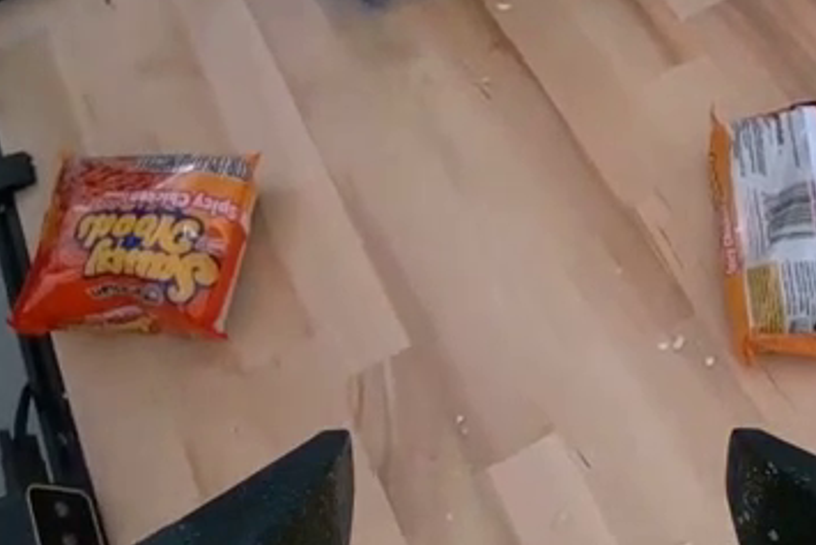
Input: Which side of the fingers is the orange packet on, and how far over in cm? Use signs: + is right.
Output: -19.9
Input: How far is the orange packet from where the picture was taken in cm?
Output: 40.9
